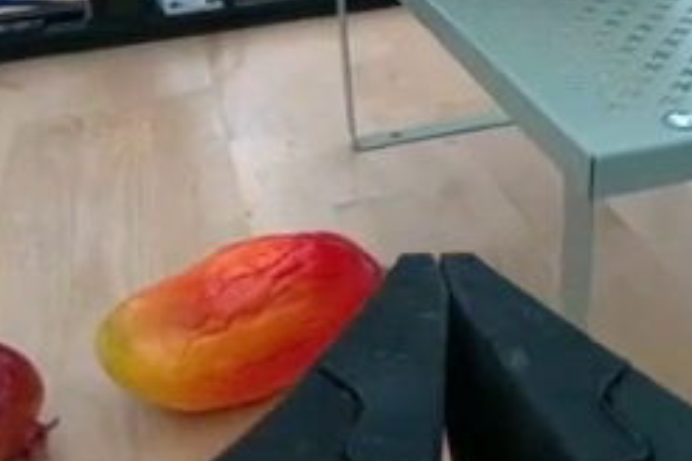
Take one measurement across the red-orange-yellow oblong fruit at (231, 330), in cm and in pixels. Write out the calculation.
Real size ~ 11.5 cm
Endpoints: (123, 388), (371, 256)
Size in pixels = sqrt((371 - 123)**2 + (388 - 256)**2) = 281 px
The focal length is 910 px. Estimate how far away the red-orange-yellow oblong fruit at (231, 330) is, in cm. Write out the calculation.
Distance = focal length * real size / size in pixels = 910 * 11.5 / 281 = 37.2 cm
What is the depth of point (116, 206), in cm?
53.0
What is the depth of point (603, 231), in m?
0.473
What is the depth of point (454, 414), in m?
0.088
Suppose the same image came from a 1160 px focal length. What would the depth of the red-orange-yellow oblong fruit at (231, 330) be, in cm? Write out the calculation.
Distance = focal length * real size / size in pixels = 1160 * 11.5 / 281 = 47.5 cm
